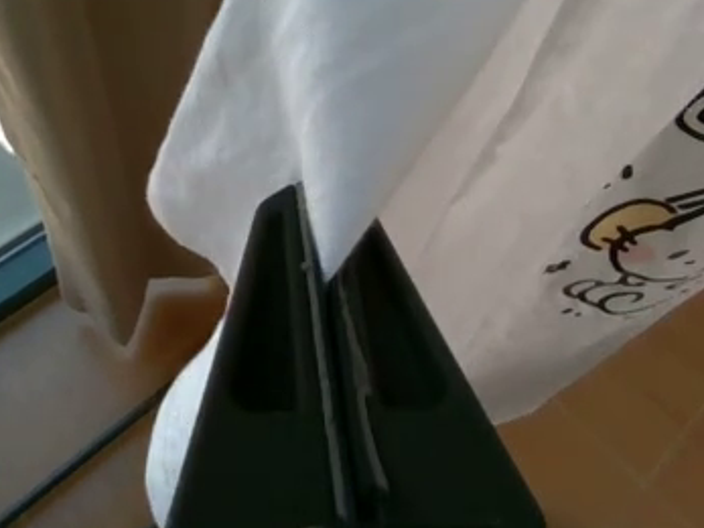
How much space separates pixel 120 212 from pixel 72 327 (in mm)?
425

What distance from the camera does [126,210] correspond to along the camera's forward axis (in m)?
0.880

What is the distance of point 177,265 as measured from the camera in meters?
1.121

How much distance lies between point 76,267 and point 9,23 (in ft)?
1.457

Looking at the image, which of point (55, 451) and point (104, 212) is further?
point (55, 451)

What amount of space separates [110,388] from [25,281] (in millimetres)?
258

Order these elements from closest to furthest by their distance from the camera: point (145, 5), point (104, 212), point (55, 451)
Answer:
point (145, 5) < point (104, 212) < point (55, 451)

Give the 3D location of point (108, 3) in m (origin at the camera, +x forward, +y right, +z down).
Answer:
(0.605, -0.233, -0.251)

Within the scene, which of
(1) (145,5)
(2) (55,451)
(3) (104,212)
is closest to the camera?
(1) (145,5)

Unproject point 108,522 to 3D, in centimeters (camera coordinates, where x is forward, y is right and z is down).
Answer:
(103.7, -39.0, 41.4)

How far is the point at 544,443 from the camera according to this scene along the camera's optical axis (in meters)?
1.241

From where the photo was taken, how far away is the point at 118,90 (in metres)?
0.703

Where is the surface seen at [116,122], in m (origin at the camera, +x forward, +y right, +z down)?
(0.744, -0.275, -0.165)

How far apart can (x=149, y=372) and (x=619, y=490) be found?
2.755 ft

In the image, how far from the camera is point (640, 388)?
1.326 m

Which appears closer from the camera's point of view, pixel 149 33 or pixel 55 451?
pixel 149 33

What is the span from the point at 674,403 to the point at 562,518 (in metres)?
0.327

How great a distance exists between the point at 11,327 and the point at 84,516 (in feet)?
1.210

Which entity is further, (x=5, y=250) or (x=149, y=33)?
(x=5, y=250)

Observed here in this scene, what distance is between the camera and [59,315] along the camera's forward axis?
118.3 centimetres

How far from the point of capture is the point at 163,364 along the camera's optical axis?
1.175m

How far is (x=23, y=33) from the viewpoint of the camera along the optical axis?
0.513 meters

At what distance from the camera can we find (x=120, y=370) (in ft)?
3.790
